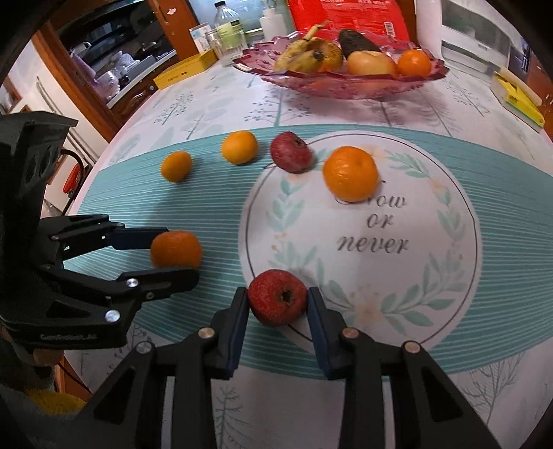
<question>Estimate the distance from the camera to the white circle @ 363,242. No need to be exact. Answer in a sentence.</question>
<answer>That's 14cm.</answer>
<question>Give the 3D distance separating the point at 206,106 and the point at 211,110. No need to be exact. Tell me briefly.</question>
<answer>Best guess: 3cm.</answer>
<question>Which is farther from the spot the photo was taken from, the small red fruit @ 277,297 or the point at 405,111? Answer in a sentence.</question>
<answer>The farther one is the point at 405,111.</answer>
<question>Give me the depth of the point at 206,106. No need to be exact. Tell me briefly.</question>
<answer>Roughly 29cm.</answer>
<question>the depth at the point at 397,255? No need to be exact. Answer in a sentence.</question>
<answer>I'd estimate 13cm.</answer>
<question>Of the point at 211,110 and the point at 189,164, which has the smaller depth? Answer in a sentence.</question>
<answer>The point at 189,164 is closer.</answer>
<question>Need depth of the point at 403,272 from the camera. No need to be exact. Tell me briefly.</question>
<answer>Around 12cm.</answer>
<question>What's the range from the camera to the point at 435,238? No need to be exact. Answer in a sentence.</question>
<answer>The point at 435,238 sits about 12cm away.</answer>
